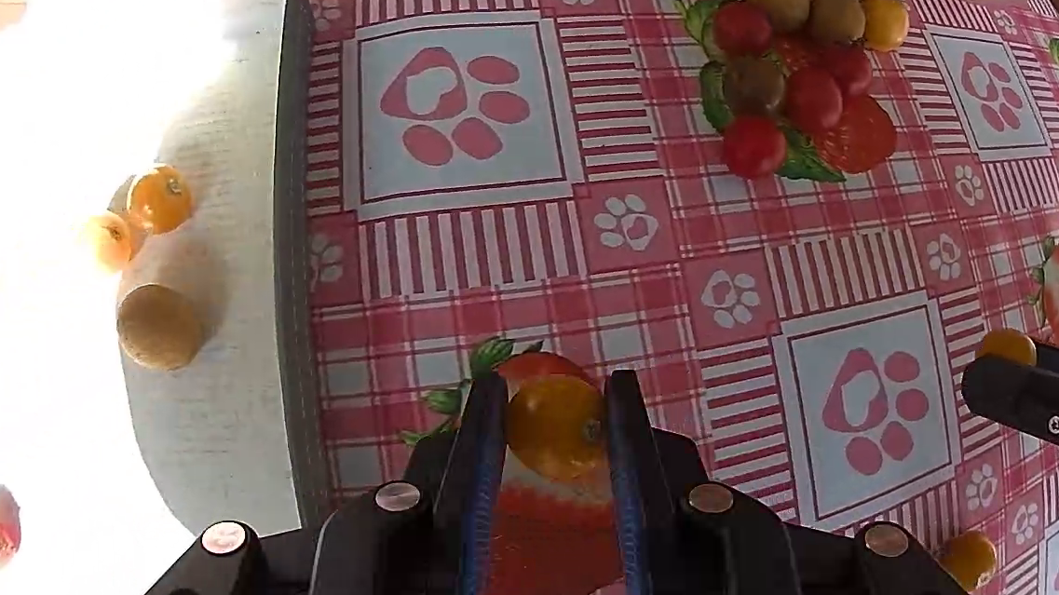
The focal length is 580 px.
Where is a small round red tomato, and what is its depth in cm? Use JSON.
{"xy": [754, 148], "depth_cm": 17.1}
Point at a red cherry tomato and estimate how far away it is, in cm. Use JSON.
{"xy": [811, 101], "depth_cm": 17.9}
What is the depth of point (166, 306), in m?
0.132
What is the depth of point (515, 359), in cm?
16.1
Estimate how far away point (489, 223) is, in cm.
17.1
